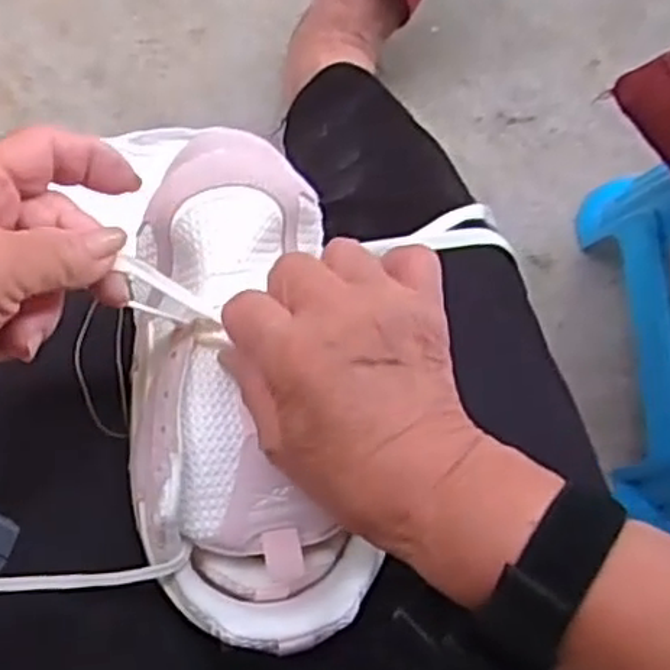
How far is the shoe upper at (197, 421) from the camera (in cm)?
38.8
